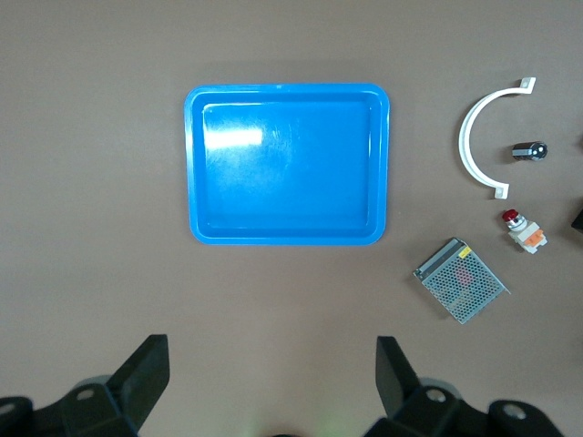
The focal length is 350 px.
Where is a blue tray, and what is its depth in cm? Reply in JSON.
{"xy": [288, 159], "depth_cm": 61.0}
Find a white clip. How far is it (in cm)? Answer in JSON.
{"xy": [526, 84], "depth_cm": 56.3}
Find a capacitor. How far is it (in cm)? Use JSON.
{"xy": [535, 150], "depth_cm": 55.5}
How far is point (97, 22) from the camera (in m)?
0.577
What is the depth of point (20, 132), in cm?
61.2
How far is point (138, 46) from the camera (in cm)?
58.3
